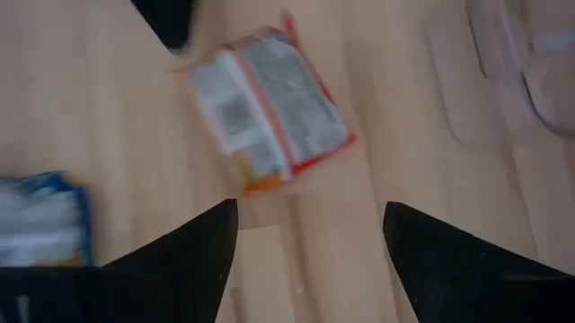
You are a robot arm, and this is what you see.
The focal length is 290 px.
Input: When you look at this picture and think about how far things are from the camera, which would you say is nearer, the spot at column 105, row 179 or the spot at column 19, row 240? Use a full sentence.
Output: Of the spot at column 105, row 179 and the spot at column 19, row 240, the shallower in depth is the spot at column 19, row 240.
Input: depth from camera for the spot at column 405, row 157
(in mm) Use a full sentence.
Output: The spot at column 405, row 157 has a depth from the camera of 270 mm.
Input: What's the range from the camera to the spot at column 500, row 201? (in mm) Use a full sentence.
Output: The estimated depth of the spot at column 500, row 201 from the camera is 266 mm.
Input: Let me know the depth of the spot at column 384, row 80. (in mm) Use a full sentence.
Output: The estimated depth of the spot at column 384, row 80 from the camera is 276 mm.
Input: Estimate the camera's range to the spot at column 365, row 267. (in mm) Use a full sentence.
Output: The estimated depth of the spot at column 365, row 267 from the camera is 262 mm.
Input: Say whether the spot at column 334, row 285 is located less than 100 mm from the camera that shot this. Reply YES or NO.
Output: NO.
